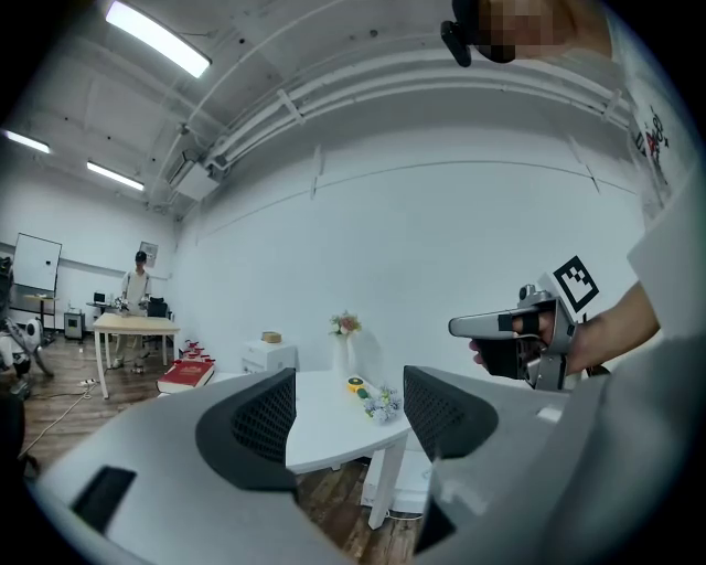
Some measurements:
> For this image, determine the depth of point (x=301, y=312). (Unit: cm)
About 124.0 cm
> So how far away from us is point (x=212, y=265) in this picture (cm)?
About 198.7 cm
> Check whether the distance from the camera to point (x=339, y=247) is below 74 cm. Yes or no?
No
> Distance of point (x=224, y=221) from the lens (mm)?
About 2055 mm
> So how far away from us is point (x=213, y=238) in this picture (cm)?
About 211.9 cm
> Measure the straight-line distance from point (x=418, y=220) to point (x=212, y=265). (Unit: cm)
About 264.6 cm
